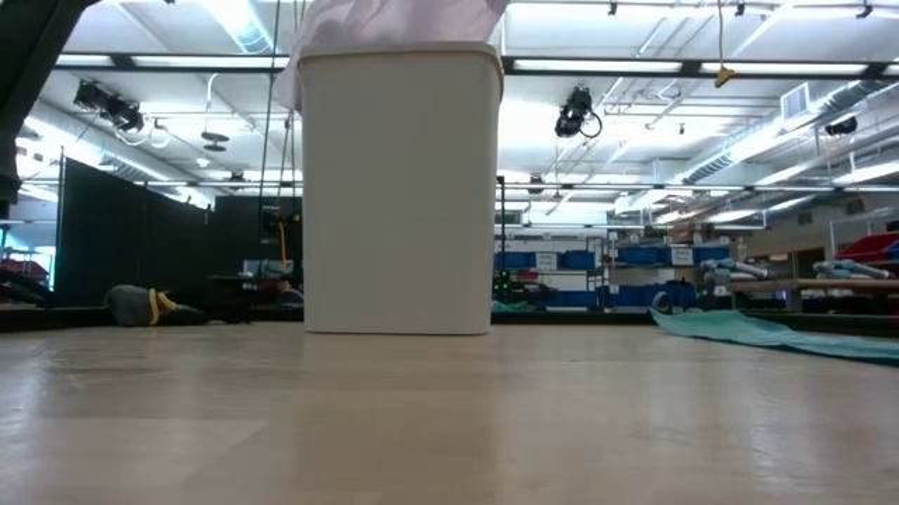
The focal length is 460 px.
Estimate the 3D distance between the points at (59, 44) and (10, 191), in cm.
14.5
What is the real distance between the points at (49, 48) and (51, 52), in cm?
0.5
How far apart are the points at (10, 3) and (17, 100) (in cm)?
8.2
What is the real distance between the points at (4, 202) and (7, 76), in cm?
11.3
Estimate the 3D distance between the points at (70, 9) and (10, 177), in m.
0.166
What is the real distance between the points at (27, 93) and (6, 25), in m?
0.055
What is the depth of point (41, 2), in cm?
40.4
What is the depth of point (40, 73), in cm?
41.9
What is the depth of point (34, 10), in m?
0.401
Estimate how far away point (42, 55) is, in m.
0.414
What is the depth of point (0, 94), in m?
0.387
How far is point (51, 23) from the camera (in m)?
0.410
